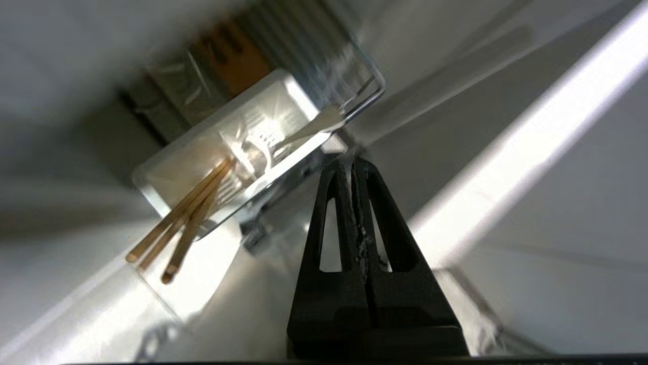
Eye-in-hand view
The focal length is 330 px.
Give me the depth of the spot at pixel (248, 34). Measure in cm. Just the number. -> 32.9
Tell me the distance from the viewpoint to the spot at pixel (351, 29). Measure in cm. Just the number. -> 35.4
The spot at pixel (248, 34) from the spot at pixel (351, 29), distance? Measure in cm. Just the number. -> 11.1
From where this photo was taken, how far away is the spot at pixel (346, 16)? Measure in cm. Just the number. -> 35.0
